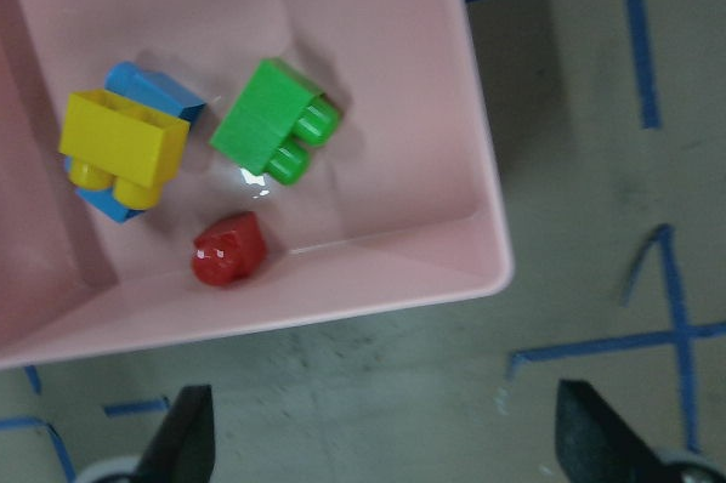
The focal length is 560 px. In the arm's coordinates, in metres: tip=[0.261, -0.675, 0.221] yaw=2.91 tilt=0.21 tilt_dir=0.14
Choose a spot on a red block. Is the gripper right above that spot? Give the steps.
Red block: at (231, 249)
Going straight down, the gripper lands at: (423, 227)
Gap right in the image: about -0.120 m
Gap up in the image: about -0.012 m
Image right, in the arm's axes = (cos(yaw), sin(yaw)) = (cos(2.91), sin(2.91)) = (-0.973, 0.230)
Image up, in the arm's axes = (-sin(yaw), cos(yaw)) = (-0.230, -0.973)
Move = gap right * image right + gap up * image up = -0.120 * (-0.973, 0.230) + (-0.012) * (-0.230, -0.973) = (0.120, -0.016) m
Goal = tip + move = (0.261, -0.675) + (0.120, -0.016) = (0.381, -0.691) m
Distance to move = sqrt(0.120^2 + (-0.016)^2) = 0.121 m
Lined up (within 0.02 m)? 0.121 >= 0.02, so no
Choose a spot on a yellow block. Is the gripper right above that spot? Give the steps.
Yellow block: at (123, 143)
Going straight down, the gripper lands at: (423, 227)
Gap right in the image: about -0.169 m
Gap up in the image: about 0.060 m
Image right, in the arm's axes = (cos(yaw), sin(yaw)) = (cos(2.91), sin(2.91)) = (-0.973, 0.230)
Image up, in the arm's axes = (-sin(yaw), cos(yaw)) = (-0.230, -0.973)
Move = gap right * image right + gap up * image up = -0.169 * (-0.973, 0.230) + 0.060 * (-0.230, -0.973) = (0.151, -0.097) m
Goal = tip + move = (0.261, -0.675) + (0.151, -0.097) = (0.412, -0.772) m
Distance to move = sqrt(0.151^2 + (-0.097)^2) = 0.179 m
Lined up (within 0.02 m)? 0.179 >= 0.02, so no
